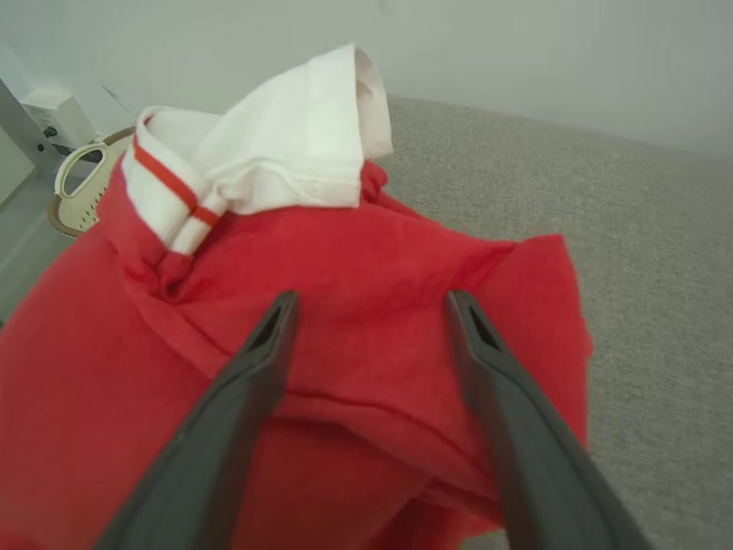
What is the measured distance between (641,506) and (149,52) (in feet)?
2.000

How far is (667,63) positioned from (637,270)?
25.6 cm

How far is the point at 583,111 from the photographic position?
1.167 feet

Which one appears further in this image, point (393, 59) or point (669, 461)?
point (393, 59)

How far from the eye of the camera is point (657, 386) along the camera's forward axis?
0.142 metres

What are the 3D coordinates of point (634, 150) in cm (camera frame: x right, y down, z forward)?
(17.6, -8.2, 24.0)

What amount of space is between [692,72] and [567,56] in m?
0.104

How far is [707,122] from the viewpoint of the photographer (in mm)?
328

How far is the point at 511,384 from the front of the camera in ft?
0.243

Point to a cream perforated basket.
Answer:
[79, 183]

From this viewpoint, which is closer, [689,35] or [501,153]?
[501,153]

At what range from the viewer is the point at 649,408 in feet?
0.451

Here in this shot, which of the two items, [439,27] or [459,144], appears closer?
[459,144]

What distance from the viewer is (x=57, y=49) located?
48.9 centimetres

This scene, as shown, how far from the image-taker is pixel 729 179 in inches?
8.83

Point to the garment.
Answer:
(352, 252)

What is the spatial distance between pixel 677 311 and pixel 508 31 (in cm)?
28.4

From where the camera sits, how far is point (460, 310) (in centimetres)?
9.4

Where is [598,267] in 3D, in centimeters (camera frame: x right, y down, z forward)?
(10.9, -0.3, 17.5)
